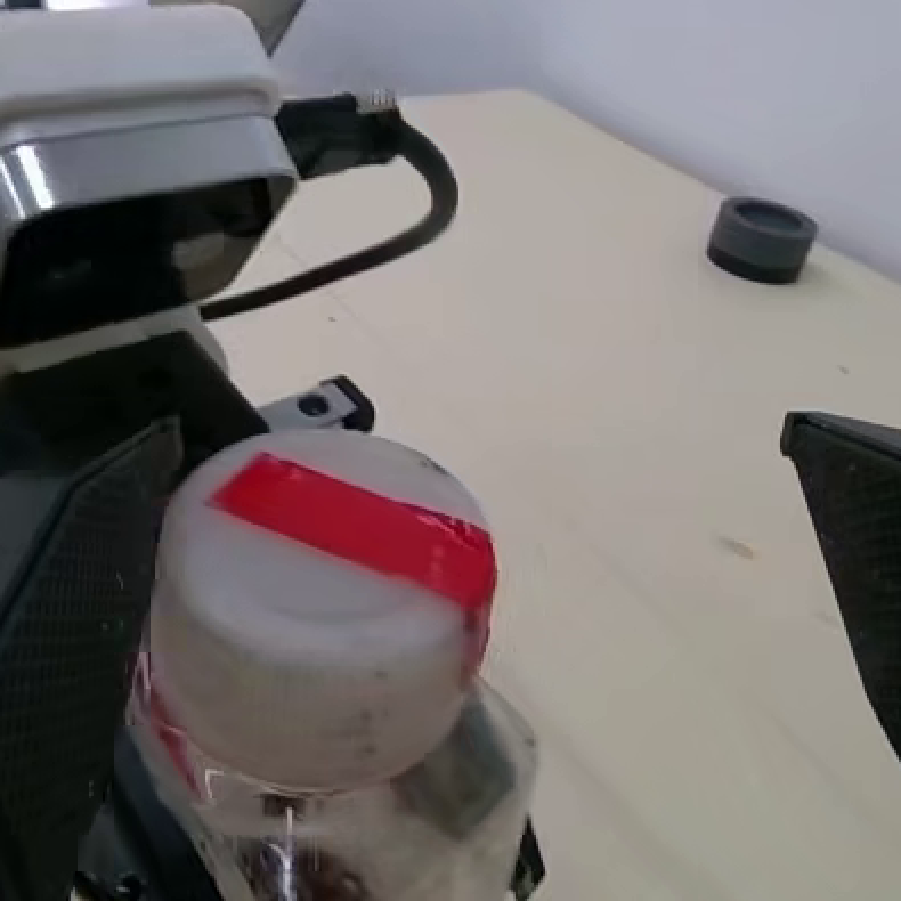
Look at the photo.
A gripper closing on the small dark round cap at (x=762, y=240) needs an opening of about 6.2 cm.
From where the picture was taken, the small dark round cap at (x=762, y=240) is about 58.2 cm away.
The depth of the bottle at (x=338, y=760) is 9.6 cm.
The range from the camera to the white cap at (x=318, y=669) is 9.1 cm.
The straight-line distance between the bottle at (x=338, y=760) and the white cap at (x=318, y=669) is 1.3 cm.
